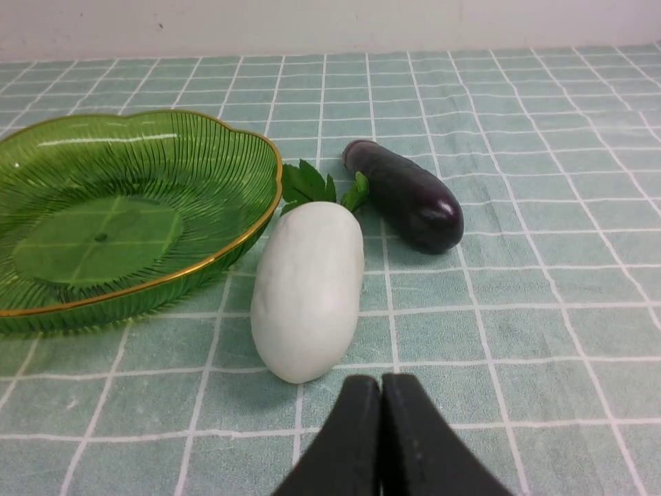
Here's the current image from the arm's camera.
Quick one: depth of the surface at (446, 82)? Round it. Don't use digits.
Answer: Sixty-four centimetres
Would you say the surface at (341, 242) sits under 60 centimetres away from the camera? True or false?
Answer: True
camera-to-surface at (200, 198) minus camera-to-surface at (201, 271)? Round it. Don't use digits.
Answer: Twelve centimetres
From where this photo was taken, how far away is the surface at (582, 468)? Round it. Don't use digits.
Answer: Twenty-six centimetres
How distant is the surface at (200, 198) from the surface at (273, 436)? Round it. Don't use digits.
Answer: Twenty-two centimetres
